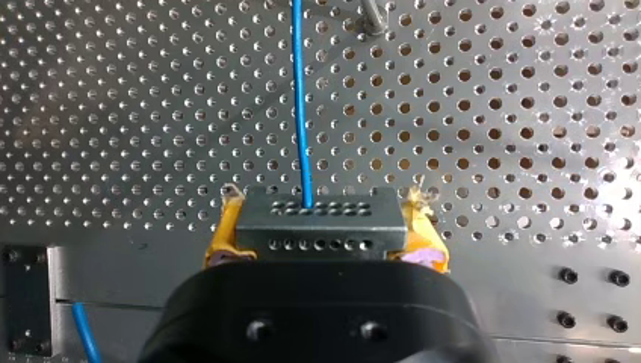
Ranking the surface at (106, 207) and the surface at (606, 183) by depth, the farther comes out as the surface at (106, 207).
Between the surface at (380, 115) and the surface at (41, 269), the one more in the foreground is the surface at (380, 115).
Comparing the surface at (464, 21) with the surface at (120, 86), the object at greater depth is the surface at (120, 86).
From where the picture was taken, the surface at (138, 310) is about 15.1 inches away.
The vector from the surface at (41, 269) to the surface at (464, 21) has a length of 15.6 inches.
